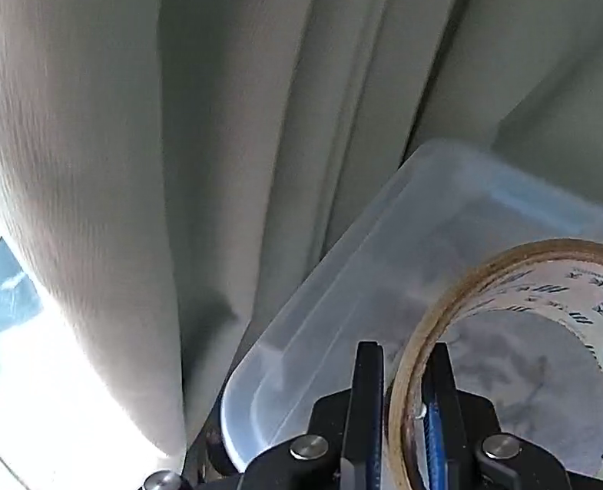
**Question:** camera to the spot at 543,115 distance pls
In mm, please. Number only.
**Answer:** 346

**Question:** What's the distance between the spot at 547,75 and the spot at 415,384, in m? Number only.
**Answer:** 0.325

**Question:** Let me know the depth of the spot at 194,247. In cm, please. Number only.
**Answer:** 24.2

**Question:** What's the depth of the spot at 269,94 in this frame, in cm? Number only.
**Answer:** 19.9

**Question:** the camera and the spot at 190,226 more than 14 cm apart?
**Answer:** yes

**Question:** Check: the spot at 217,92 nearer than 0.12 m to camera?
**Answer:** no

